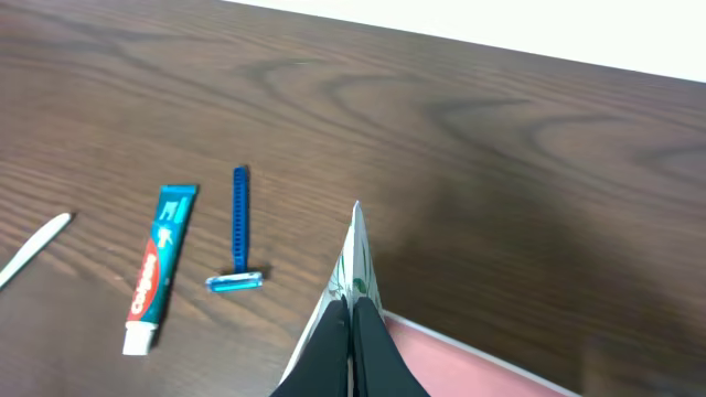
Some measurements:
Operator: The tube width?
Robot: About 24mm.
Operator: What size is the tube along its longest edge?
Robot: About 145mm.
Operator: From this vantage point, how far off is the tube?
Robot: About 329mm.
